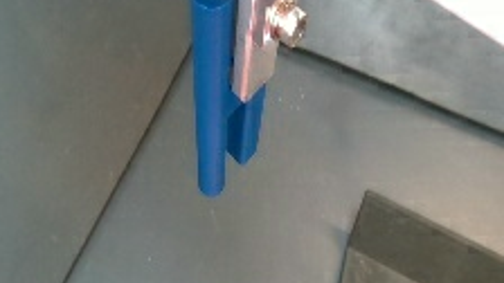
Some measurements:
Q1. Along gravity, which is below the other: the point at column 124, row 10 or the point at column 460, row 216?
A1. Of the point at column 124, row 10 and the point at column 460, row 216, the point at column 460, row 216 is lower.

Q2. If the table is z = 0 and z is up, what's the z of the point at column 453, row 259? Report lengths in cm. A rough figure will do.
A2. The point at column 453, row 259 is 3 centimetres above the table.

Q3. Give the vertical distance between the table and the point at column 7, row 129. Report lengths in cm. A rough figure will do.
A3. The point at column 7, row 129 is 8 centimetres above the table.

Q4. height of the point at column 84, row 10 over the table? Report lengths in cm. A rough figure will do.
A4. Relative to the table, the height of the point at column 84, row 10 is 8 centimetres.

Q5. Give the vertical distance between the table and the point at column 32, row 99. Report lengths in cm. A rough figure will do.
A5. Relative to the table, the height of the point at column 32, row 99 is 8 centimetres.

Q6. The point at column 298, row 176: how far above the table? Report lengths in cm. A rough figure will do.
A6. Measured up from the table, the point at column 298, row 176 is at 0 centimetres.

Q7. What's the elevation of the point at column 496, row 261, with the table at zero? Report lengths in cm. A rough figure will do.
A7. The point at column 496, row 261 is 4 centimetres above the table.

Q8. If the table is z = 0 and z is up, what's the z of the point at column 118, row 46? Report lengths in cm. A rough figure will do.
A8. The point at column 118, row 46 is 6 centimetres above the table.

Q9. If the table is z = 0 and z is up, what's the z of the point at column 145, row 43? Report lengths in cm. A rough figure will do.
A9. Measured up from the table, the point at column 145, row 43 is at 4 centimetres.

